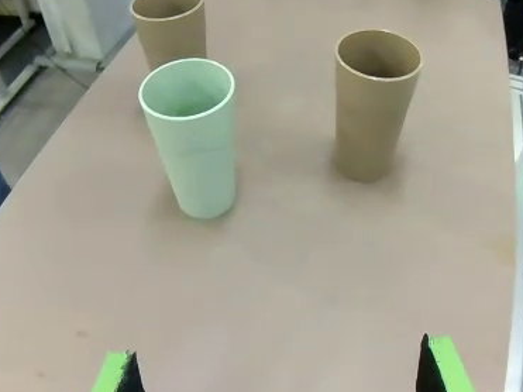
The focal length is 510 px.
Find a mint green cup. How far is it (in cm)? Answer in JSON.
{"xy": [188, 93], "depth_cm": 50.8}
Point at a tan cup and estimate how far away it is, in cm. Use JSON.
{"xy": [378, 62], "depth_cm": 52.1}
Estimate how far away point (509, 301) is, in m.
0.468
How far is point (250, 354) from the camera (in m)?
0.463
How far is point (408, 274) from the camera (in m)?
0.500
